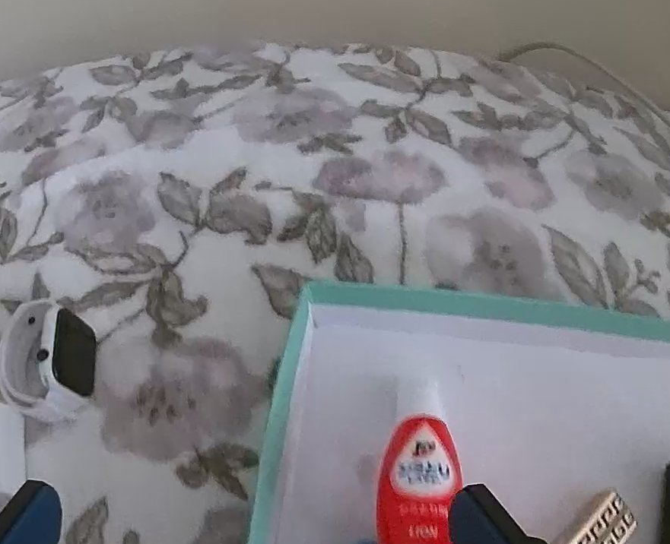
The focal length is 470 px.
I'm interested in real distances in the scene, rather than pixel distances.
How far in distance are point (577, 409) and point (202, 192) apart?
218mm

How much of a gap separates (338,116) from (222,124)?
7.4 centimetres

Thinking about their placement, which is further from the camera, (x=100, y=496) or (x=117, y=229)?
(x=117, y=229)

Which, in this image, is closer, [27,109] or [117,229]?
[117,229]

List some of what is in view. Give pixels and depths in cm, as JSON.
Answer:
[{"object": "watch", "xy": [53, 360], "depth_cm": 16.4}, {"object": "teal-rimmed white tray", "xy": [266, 459], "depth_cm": 14.5}, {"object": "red tube", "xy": [418, 497], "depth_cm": 12.8}, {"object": "adapter", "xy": [0, 436], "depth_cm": 15.2}, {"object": "patterned bar", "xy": [597, 531], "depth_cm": 13.8}]

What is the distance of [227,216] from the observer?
9.28 inches

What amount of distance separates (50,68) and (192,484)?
440mm

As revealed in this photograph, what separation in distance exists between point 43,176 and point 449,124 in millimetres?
273

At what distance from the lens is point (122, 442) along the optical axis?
175 millimetres

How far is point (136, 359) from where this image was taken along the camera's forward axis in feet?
0.646

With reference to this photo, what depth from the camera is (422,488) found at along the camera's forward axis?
5.15 inches

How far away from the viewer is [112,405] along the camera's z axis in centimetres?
18.5

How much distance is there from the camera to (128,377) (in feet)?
0.630

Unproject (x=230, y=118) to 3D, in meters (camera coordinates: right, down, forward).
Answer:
(-0.065, -0.103, 0.293)

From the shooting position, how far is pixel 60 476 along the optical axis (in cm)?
16.4

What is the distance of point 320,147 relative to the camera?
27.3 cm

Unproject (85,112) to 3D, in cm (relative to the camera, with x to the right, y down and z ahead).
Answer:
(-18.6, -13.3, 31.4)

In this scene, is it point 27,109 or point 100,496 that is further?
point 27,109
